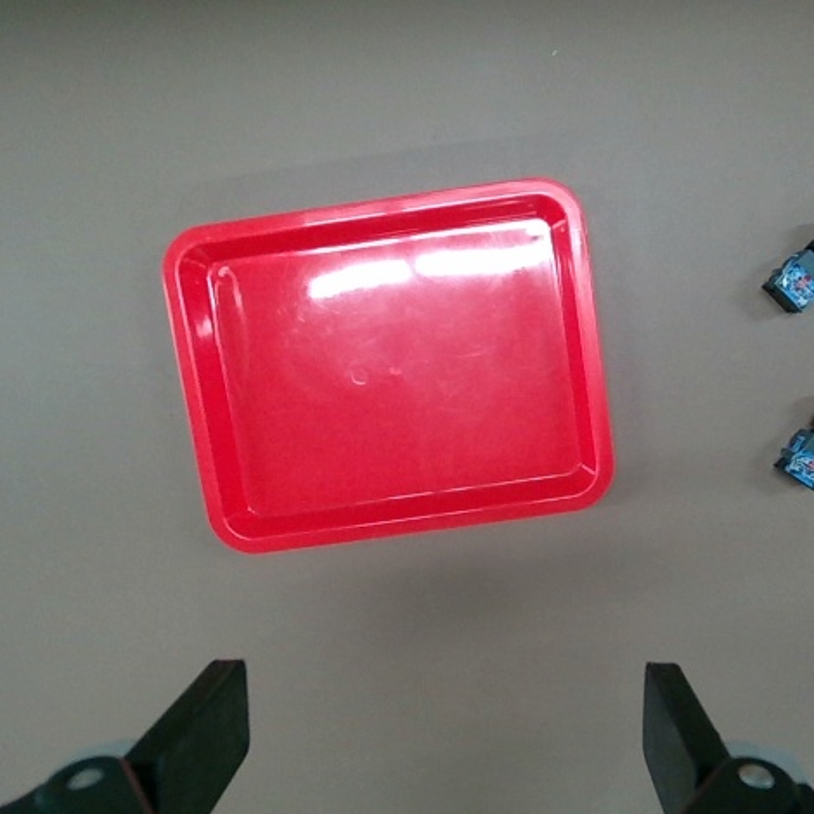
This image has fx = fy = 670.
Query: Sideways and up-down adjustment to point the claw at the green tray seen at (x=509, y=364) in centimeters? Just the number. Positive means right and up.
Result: Not in the image.
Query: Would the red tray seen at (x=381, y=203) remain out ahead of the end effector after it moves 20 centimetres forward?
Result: Yes.
